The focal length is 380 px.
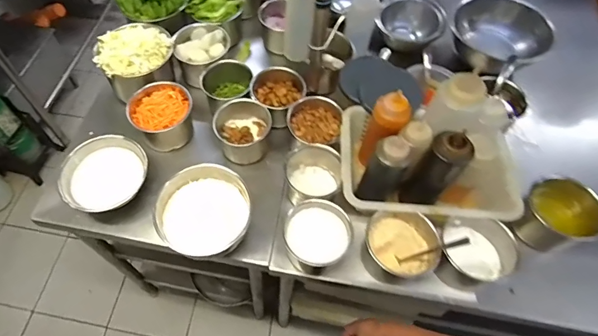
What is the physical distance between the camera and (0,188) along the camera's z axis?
1.59m

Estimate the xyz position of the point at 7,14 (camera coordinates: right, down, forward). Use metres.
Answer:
(-1.655, -0.874, 1.965)

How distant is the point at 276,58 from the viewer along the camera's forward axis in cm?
101.6

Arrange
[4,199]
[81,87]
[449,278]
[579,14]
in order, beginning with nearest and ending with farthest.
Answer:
[449,278] < [579,14] < [4,199] < [81,87]

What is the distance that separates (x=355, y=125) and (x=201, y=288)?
839mm

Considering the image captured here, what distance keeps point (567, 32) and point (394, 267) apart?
974mm

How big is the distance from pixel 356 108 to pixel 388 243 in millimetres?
297

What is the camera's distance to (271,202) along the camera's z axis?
2.910 ft

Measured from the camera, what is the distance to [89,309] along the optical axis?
4.830 ft

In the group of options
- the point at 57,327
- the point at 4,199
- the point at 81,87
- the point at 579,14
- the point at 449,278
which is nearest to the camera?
the point at 449,278

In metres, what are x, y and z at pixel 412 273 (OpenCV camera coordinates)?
(0.189, 0.178, 0.680)

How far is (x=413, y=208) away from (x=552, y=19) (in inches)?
35.34

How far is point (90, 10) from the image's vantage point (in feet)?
6.51

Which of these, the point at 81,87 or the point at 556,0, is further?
the point at 81,87

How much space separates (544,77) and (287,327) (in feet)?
4.18

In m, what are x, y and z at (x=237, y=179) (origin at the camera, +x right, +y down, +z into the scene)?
(-0.117, 0.021, 0.710)

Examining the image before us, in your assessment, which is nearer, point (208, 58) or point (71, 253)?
point (208, 58)

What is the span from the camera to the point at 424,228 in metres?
0.72

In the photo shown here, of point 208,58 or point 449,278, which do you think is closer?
point 449,278

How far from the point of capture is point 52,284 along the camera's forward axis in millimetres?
1468

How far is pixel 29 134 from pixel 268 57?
1341 mm

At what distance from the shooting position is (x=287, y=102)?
2.881 ft

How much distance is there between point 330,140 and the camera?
821mm
